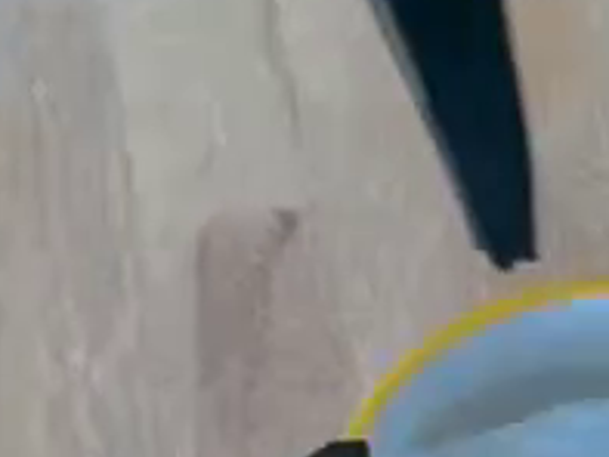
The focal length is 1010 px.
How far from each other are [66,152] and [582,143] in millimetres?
128

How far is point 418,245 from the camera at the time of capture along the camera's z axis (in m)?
0.247

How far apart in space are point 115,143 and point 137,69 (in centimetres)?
2.1

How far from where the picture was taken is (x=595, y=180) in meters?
0.247

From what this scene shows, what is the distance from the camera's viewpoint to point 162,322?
249 millimetres

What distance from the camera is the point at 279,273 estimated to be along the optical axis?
249mm

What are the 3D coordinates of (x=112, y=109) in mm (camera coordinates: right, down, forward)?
(-46, -29, 269)

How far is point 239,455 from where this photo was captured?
0.235m

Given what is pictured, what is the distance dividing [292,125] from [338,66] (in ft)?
0.066

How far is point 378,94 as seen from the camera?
26.3 cm

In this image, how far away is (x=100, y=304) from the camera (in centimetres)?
25.2

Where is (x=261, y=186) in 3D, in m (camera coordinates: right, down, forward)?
(-0.009, -0.010, 0.257)

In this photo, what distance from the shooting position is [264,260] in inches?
9.87

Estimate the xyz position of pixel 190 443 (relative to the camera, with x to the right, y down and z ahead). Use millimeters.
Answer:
(-25, 50, 238)

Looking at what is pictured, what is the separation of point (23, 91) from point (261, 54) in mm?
59

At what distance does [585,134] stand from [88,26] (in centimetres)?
13.0

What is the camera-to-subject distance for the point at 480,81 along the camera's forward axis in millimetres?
96
